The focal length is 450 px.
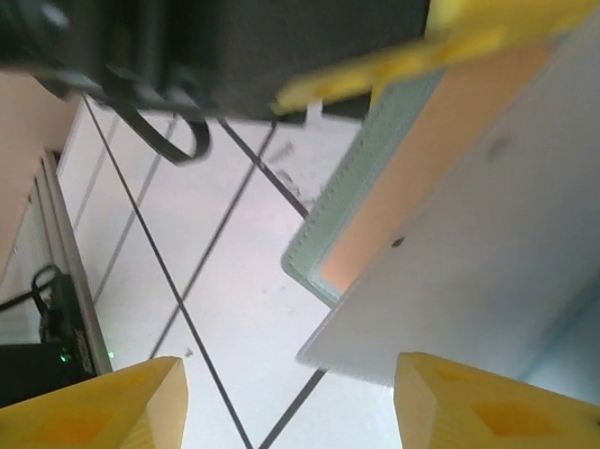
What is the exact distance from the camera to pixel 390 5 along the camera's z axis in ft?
0.201

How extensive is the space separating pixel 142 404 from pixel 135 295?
0.847 feet

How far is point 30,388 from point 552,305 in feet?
1.113

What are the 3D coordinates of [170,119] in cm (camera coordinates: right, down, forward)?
(-9.1, -7.4, 30.6)

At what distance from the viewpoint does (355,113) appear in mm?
146

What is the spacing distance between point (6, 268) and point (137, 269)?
42.3cm

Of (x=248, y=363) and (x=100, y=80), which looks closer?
(x=100, y=80)

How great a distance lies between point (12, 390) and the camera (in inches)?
11.99

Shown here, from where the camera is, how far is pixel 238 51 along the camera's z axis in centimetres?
7.2

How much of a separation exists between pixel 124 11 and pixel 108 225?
0.309 metres

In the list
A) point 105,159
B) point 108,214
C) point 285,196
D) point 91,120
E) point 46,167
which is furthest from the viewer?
point 46,167

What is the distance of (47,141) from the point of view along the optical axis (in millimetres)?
541

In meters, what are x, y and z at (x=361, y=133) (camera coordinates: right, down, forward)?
(0.019, -0.028, 0.138)

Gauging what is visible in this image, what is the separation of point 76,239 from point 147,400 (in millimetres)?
390

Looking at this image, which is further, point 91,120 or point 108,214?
point 91,120

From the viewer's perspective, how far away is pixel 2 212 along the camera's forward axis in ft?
1.857

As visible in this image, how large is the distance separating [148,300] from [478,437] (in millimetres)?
265

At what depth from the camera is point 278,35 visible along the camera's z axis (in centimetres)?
6.8

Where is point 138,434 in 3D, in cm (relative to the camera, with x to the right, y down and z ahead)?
(-2.4, 3.2, 6.6)

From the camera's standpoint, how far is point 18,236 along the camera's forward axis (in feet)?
1.895

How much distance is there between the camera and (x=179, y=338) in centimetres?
26.1

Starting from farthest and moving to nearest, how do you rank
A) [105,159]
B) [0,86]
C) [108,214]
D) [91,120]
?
[0,86] → [91,120] → [105,159] → [108,214]

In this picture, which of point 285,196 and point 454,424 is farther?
point 285,196
